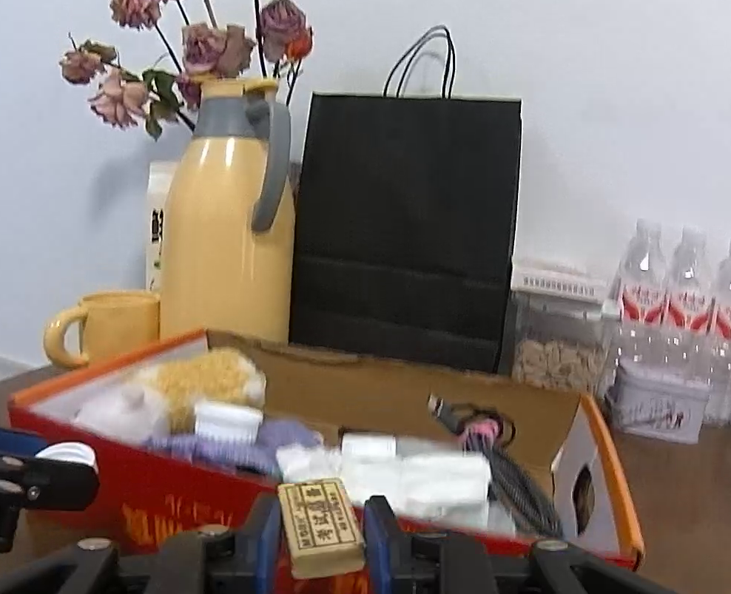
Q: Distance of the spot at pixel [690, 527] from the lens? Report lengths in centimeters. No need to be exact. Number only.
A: 33
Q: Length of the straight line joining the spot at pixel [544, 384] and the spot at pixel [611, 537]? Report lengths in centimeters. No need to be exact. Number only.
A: 35
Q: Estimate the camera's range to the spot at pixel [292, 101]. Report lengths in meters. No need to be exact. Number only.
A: 0.74
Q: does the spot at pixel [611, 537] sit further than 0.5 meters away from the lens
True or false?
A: false
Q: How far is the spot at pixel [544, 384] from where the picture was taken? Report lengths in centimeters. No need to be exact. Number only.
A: 56
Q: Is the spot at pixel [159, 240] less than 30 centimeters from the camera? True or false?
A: false
